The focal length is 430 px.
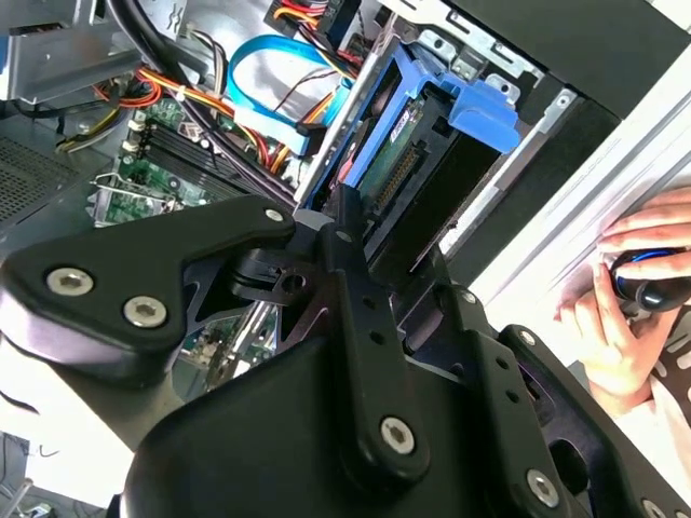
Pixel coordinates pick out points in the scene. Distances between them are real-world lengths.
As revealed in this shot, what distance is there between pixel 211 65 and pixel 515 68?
0.253 metres

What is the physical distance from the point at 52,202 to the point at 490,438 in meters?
0.355

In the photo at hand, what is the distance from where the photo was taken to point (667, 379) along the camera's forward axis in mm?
554

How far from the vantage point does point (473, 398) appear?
0.086 meters

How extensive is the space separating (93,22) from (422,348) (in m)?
0.261

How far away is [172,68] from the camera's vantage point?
25.6 centimetres

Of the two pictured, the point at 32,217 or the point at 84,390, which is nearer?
the point at 84,390

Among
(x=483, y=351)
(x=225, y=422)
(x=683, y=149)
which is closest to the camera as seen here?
(x=225, y=422)

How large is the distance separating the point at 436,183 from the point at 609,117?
10.6cm

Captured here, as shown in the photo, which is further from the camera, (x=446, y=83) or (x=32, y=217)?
(x=32, y=217)

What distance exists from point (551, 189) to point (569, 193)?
21.3 cm

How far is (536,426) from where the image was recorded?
80 millimetres

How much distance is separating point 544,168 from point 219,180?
0.272 m

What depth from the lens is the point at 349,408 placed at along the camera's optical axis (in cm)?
6.7

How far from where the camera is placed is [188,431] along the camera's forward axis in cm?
5.7

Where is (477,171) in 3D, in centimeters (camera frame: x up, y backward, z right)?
(2.5, -12.2, 3.8)

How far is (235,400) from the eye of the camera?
0.211 feet

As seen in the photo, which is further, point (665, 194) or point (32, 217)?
point (665, 194)

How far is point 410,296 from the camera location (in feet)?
0.454

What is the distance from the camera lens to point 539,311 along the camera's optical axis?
0.453m

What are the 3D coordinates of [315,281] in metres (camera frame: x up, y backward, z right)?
(-0.006, -0.106, -0.007)

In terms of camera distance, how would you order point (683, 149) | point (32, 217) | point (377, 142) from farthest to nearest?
point (683, 149)
point (32, 217)
point (377, 142)

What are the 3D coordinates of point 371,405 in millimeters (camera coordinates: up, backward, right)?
(-23, -66, 4)
